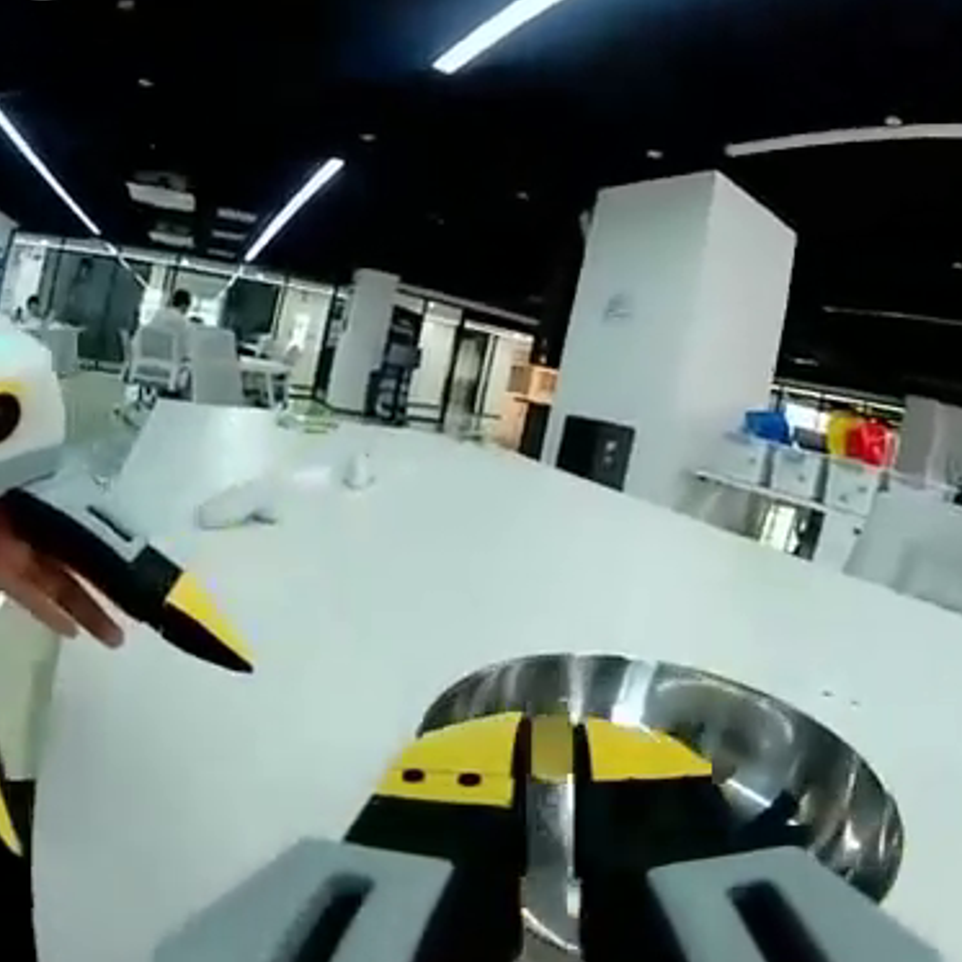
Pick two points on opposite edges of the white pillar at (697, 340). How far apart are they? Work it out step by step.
True size ≈ 135.1 cm
Opposite edges: (573, 316), (775, 356)
Size in pixels = √((775 − 573)² + (356 − 316)²) = 206 px
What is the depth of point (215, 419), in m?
1.271
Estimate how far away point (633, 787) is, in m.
0.077
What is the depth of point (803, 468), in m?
2.384
